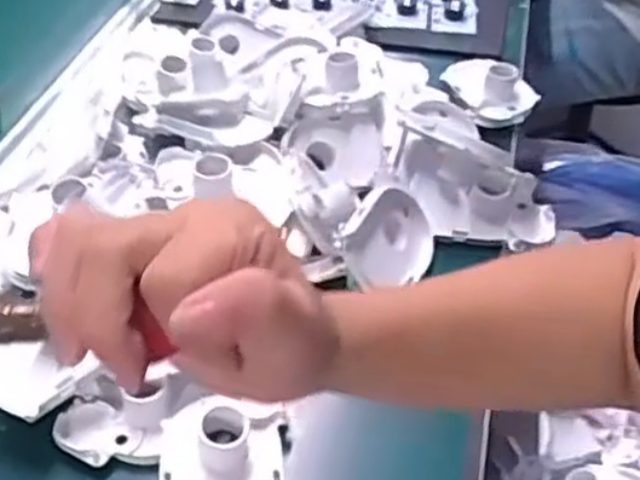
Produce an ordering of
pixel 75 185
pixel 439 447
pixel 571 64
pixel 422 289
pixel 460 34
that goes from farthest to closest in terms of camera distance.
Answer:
1. pixel 571 64
2. pixel 460 34
3. pixel 75 185
4. pixel 439 447
5. pixel 422 289

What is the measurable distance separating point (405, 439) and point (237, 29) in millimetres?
435

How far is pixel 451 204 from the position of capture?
60.5cm

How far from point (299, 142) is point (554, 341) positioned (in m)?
0.294

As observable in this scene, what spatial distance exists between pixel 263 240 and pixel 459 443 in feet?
0.725

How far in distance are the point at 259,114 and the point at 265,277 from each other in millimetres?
392

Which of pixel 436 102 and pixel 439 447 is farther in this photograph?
pixel 436 102

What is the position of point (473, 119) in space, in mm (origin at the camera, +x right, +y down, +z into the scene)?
(125, -99, 684)

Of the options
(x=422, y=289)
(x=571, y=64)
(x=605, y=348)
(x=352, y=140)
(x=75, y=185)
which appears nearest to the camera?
(x=422, y=289)

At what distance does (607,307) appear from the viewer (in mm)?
399

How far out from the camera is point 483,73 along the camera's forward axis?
29.11 inches

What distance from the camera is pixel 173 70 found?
25.96 inches

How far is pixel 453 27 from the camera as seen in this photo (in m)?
0.820

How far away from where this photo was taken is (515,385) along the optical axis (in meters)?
0.385

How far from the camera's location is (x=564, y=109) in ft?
4.042

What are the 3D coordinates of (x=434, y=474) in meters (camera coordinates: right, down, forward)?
(0.060, 0.123, 0.439)

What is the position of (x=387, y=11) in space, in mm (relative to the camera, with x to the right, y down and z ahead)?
(67, -228, 827)

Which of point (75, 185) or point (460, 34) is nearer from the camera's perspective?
point (75, 185)

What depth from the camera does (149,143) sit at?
2.133 ft

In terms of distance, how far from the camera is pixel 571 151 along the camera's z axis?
35.27 inches

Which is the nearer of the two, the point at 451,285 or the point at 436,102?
the point at 451,285

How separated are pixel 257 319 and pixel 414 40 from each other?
24.05 inches

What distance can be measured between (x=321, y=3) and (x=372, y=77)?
19.8cm
